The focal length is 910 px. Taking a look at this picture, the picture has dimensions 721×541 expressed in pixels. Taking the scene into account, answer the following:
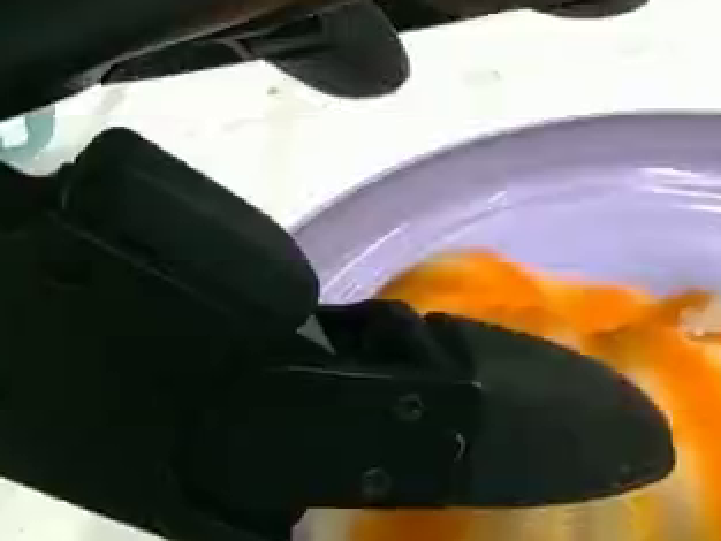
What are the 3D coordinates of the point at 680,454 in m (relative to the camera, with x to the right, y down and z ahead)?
(0.049, 0.028, 0.136)

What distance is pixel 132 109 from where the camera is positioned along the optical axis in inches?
17.49

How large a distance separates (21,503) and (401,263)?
11.0cm

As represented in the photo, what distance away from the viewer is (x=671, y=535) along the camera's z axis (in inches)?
5.25

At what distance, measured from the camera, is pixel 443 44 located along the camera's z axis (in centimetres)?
43.7

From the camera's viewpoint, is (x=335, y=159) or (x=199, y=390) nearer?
(x=199, y=390)

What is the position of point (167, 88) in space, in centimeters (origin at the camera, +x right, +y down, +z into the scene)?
(-9.5, -9.1, 46.1)

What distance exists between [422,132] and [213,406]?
271 mm

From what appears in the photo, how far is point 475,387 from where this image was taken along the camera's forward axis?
0.103 meters

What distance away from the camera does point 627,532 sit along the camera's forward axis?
0.435 feet

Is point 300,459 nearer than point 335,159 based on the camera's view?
Yes

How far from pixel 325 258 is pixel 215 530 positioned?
0.504 feet

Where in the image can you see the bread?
[655,491]

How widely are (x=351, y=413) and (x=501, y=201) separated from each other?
0.589ft

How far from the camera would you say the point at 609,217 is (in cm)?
26.0

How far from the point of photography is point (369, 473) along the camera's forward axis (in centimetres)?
10.4

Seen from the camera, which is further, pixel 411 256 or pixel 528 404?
pixel 411 256

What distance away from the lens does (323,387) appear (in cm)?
10.0
